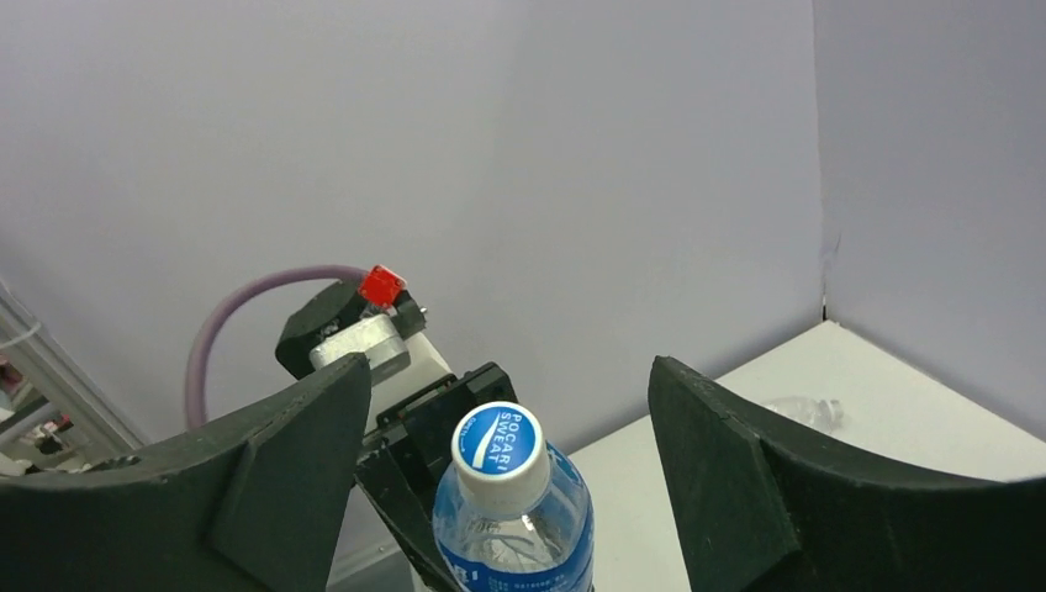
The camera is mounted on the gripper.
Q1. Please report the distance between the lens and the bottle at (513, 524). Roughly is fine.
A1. 18 cm

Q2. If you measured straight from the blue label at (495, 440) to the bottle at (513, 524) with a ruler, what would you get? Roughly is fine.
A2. 3 cm

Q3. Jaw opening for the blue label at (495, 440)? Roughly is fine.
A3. 2 cm

